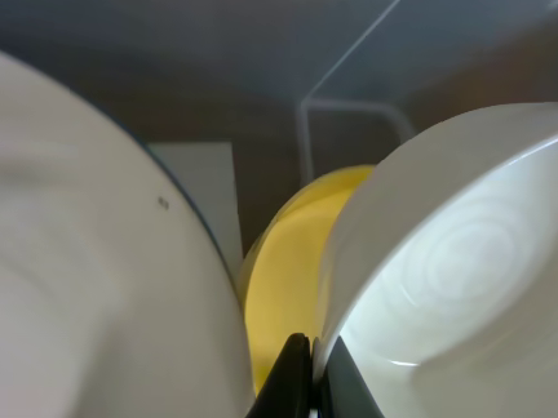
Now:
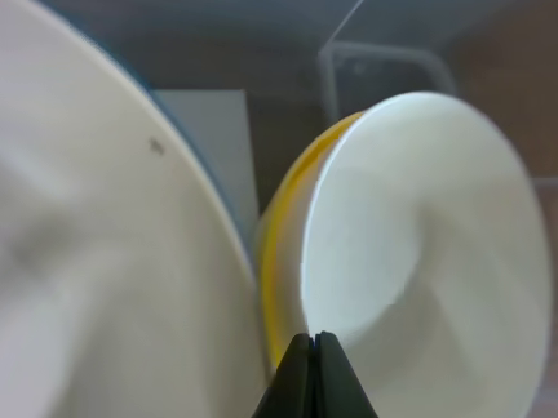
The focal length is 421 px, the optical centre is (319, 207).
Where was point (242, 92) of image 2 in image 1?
[228, 143]
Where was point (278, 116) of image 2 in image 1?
[259, 165]
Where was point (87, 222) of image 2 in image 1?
[100, 263]
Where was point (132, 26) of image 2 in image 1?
[134, 90]
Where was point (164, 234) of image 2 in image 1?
[166, 273]
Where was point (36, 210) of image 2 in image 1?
[57, 254]
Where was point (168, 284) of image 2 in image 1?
[168, 315]
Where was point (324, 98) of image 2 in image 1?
[300, 148]
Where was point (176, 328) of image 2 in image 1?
[174, 352]
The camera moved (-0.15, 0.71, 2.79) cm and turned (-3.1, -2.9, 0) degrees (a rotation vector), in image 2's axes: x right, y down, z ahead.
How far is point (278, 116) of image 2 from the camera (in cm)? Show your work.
Match in image 1: (259, 165)
Lens distortion: small
Corrected for the turn = (259, 165) rotated by (3.1, 2.9, 0) degrees = (280, 142)
Disparity in y = 142 - 116 = 26 px
Pixels from centre = 142 - 207 = -65 px
Depth = (focal length * move down - pixels from centre * move ahead) / disparity = (421 * 0.71 - (-65) * 2.79) / 26 = (298.91 - (-181.35)) / 26 = 480.26 / 26 = 18.5 cm
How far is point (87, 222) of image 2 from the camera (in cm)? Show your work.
Match in image 1: (100, 263)
Lens distortion: small
Corrected for the turn = (100, 263) rotated by (3.1, 2.9, 0) degrees = (128, 239)
Disparity in x = 128 - 87 = 41 px
Pixels from centre = 128 - 319 = -191 px
Depth = (focal length * move right - pixels from centre * move ahead) / disparity = (421 * (-0.15) - (-191) * 2.79) / 41 = (-63.15 - (-532.89)) / 41 = 469.74 / 41 = 11.5 cm
